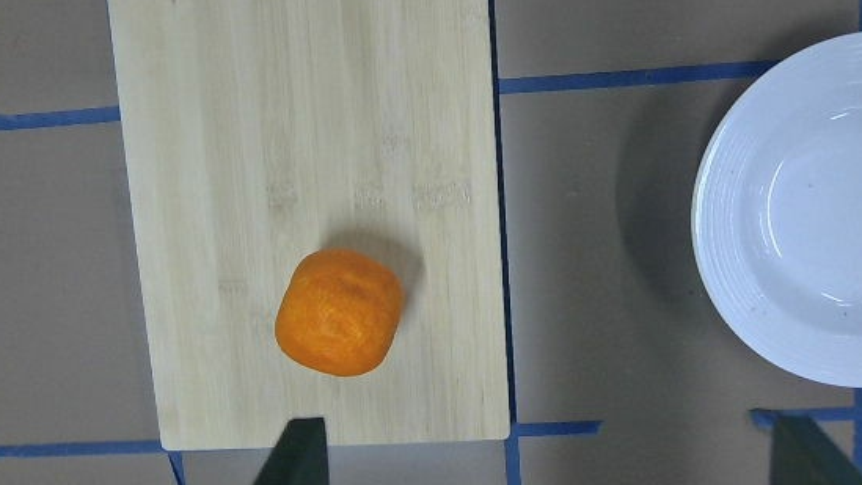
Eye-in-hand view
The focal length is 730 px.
the orange at (x=341, y=311) breadth: 2.6 inches
